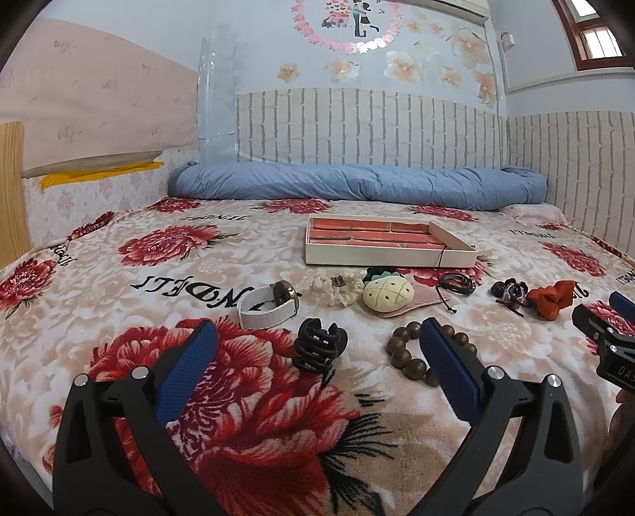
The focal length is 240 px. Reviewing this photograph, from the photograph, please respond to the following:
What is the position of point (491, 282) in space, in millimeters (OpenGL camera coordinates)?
(314, -53, -358)

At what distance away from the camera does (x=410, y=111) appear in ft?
4.040

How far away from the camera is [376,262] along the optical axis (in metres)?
0.404

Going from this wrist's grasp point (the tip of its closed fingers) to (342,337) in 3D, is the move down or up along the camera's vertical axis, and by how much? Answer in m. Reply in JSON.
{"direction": "down", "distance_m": 0.042}

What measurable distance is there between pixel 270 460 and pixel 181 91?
1530mm

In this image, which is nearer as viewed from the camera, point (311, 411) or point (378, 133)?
point (311, 411)

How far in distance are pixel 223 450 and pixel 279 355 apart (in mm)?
110

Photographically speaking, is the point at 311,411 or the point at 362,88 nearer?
the point at 311,411

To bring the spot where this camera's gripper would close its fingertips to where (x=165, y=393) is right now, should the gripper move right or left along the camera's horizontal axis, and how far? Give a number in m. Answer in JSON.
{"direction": "left", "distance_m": 0.050}

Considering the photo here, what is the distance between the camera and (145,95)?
28.64 inches

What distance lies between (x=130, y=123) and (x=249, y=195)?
655 mm

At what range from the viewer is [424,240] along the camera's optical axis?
1.813 ft

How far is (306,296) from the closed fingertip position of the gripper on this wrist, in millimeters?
195

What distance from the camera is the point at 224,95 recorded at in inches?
48.48

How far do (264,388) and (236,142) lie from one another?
1.496 metres

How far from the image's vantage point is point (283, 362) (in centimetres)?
20.2

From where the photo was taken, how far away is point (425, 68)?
3.624 feet

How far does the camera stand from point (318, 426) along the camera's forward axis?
138 millimetres

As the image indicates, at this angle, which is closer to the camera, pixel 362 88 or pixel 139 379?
pixel 139 379

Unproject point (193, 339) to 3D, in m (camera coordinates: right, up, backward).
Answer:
(-0.051, -0.036, -0.087)

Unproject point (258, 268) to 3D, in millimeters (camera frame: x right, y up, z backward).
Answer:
(-96, -25, -398)

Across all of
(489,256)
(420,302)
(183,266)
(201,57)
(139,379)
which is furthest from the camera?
(201,57)

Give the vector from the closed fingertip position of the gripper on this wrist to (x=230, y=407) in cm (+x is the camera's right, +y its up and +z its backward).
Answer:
(-6.3, -8.0, -1.6)

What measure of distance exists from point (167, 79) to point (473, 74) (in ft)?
6.100

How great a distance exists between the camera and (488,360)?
0.600 ft

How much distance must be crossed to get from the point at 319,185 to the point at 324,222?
1.464ft

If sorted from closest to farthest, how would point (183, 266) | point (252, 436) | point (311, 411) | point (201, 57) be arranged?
point (252, 436)
point (311, 411)
point (183, 266)
point (201, 57)
